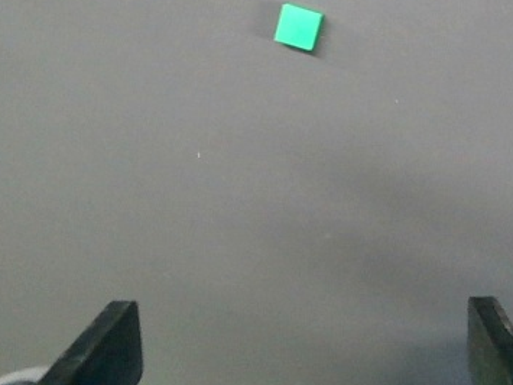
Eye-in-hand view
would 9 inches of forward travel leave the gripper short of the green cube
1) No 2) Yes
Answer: 2) Yes
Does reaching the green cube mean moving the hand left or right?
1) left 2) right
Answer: 1) left
